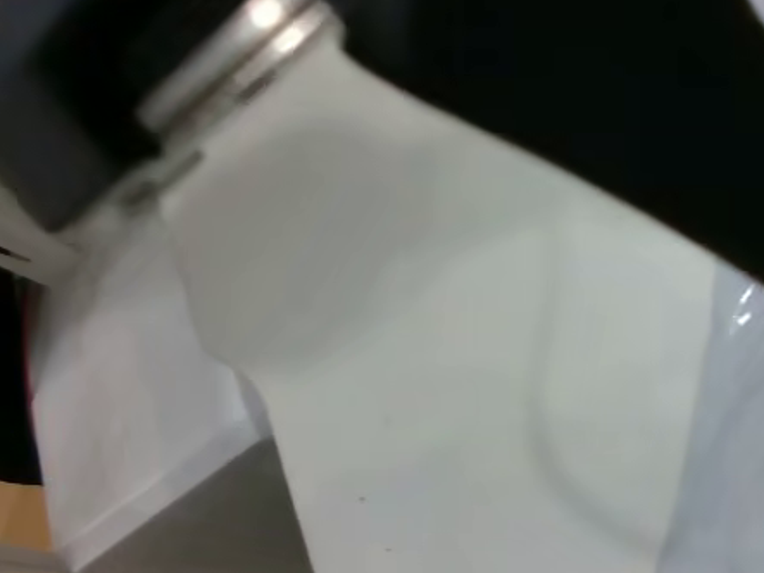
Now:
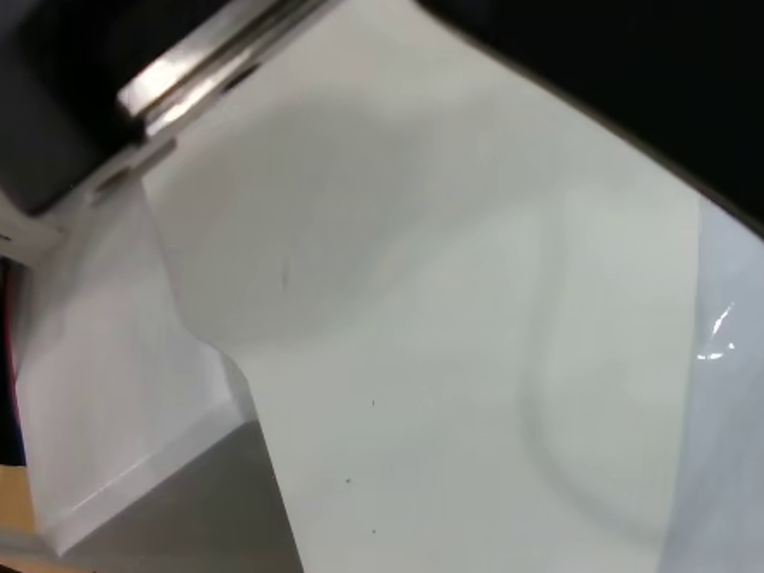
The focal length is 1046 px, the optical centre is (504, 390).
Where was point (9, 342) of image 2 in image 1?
[27, 361]
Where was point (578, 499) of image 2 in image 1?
[590, 514]
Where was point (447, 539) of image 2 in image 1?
[460, 554]
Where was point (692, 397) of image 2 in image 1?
[702, 413]
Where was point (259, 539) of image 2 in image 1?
[273, 556]
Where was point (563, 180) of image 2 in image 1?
[573, 199]
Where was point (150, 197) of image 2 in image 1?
[167, 217]
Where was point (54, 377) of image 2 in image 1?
[71, 395]
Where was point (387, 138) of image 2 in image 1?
[400, 159]
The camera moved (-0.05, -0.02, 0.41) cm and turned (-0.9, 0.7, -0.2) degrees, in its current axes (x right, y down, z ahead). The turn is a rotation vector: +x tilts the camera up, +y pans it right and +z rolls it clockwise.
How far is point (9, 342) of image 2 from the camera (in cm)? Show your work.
In image 1: (27, 361)
Lens distortion: small
Without the rotation = (27, 361) rotated by (0.9, -0.7, 0.2) degrees = (11, 343)
Shift in x = 11 - 9 = 2 px, too small to triangulate
Estimated depth ≈ 114.9 cm
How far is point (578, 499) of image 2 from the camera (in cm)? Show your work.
In image 1: (590, 514)
Lens distortion: small
Without the rotation = (590, 514) rotated by (0.9, -0.7, 0.2) degrees = (577, 498)
Shift in x = 577 - 578 = -1 px, too small to triangulate
Estimated depth ≈ 36.4 cm
